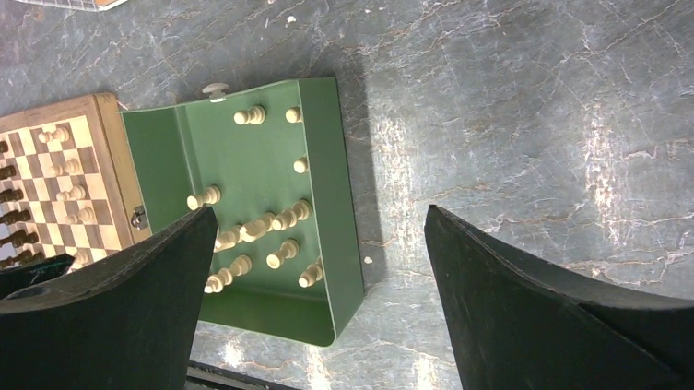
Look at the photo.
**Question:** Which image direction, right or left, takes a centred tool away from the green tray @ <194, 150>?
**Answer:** Right

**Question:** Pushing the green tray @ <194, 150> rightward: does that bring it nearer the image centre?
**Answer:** Yes

